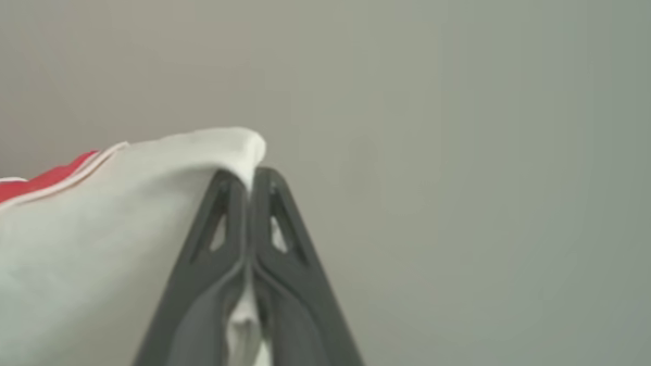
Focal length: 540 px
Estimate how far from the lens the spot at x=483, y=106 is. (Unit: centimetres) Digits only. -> 31.0
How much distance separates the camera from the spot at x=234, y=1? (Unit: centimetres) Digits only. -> 30.5
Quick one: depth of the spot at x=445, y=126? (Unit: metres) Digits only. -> 0.318
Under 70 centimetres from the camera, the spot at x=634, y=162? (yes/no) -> yes
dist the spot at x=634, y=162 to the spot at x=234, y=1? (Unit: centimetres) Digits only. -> 23.4
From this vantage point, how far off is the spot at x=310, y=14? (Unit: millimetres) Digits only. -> 303
